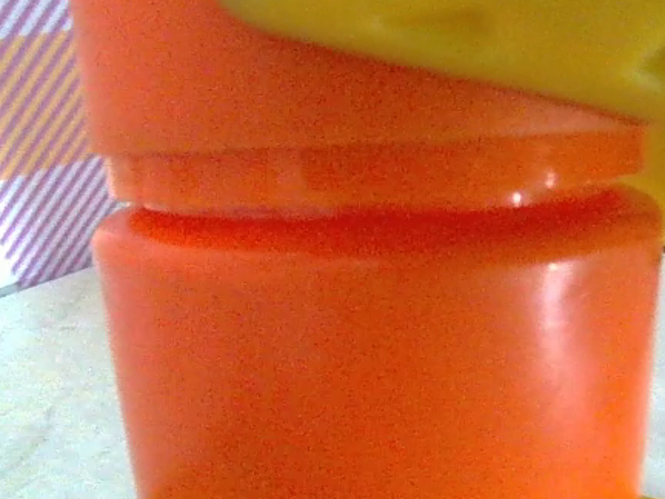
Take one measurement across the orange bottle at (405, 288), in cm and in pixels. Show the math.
Actual size ≈ 5.0 cm
Edge pixels: (103, 288), (654, 288)
Size in pixels = 654 - 103 = 551 px
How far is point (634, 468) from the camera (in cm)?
6.0
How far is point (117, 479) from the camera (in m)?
0.329
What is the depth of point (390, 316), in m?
0.046
